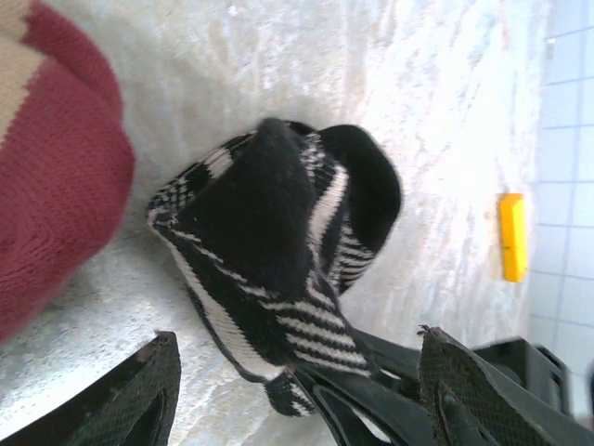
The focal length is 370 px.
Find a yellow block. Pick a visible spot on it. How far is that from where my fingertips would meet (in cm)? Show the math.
Where the fingertips would meet: pixel (301, 350), depth ≈ 9.6 cm
Yellow block: pixel (512, 216), depth ≈ 36.3 cm
Ahead = object depth − fingertip depth = 36.3 − 9.6 = 26.7 cm
Right of the fingertips ≈ 21.7 cm
Down from the fingertips ≈ -4.2 cm
Distance = √(ahead² + right² + down²) = √(26.7² + 21.7² + (-4.2)²) = 34.7 cm
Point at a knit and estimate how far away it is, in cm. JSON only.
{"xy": [271, 225], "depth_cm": 8.9}
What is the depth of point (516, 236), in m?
0.370
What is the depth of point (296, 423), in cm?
18.0
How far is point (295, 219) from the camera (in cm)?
9.1
